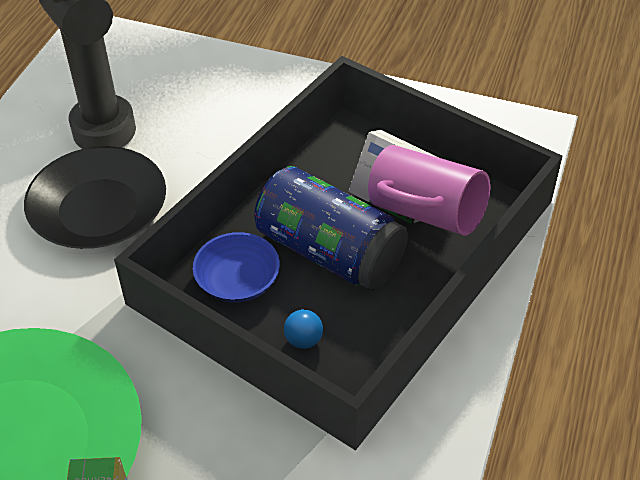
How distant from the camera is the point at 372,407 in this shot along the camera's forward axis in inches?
37.04

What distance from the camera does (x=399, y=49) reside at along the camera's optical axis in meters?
2.637

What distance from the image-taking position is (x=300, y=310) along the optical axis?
40.25 inches

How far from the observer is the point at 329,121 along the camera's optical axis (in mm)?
1259

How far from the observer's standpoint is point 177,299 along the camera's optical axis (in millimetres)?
988

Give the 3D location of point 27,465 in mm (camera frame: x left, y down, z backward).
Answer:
(276, 212, -948)

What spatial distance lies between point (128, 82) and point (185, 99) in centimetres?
8.5

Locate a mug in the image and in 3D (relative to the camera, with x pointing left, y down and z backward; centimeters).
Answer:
[429, 189], at (-11.1, -5.1, -102.3)

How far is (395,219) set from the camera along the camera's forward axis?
1150 millimetres

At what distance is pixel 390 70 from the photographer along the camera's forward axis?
2582 millimetres

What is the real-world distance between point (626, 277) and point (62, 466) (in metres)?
1.489

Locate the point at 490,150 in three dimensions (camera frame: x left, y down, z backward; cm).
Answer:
(-19.7, -10.4, -116.4)

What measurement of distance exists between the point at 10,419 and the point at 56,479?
0.085m

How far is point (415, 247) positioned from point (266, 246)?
167 mm

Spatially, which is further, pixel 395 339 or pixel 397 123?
pixel 397 123

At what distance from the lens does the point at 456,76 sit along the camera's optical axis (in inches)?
100.96

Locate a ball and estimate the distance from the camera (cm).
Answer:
[303, 329], 100.6 cm

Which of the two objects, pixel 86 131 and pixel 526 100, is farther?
pixel 526 100

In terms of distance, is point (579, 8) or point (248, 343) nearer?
point (248, 343)
